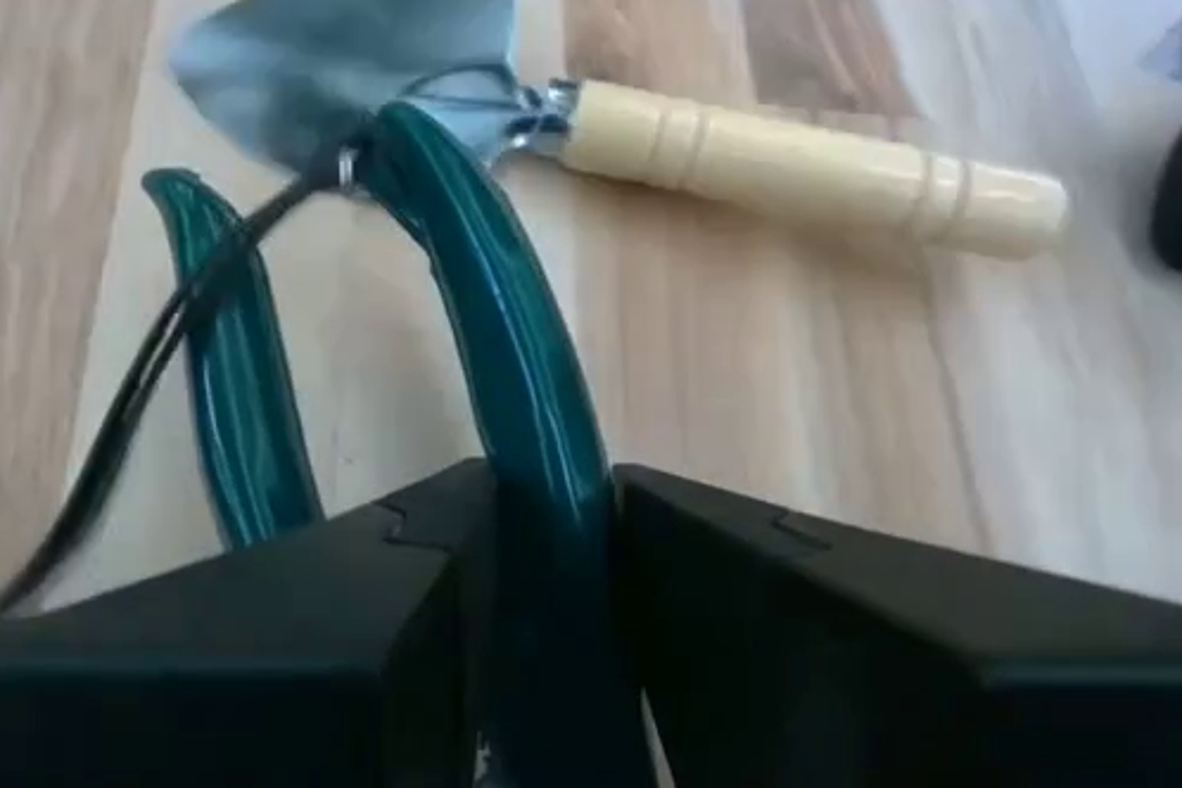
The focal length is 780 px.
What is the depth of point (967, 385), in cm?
15.3
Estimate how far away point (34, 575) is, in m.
0.119
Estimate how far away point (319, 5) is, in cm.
15.5
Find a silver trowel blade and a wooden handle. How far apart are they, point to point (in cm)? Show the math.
Silver trowel blade: at (321, 48), depth ≈ 15.3 cm
Wooden handle: at (810, 174), depth ≈ 14.8 cm
Gap across the image ≈ 9.9 cm
Depth gap = 15.3 − 14.8 = 0.5 cm
Straight-line distance = √(gap across the image² + depth gap²) = √(9.9² + 0.5²) = 9.9 cm
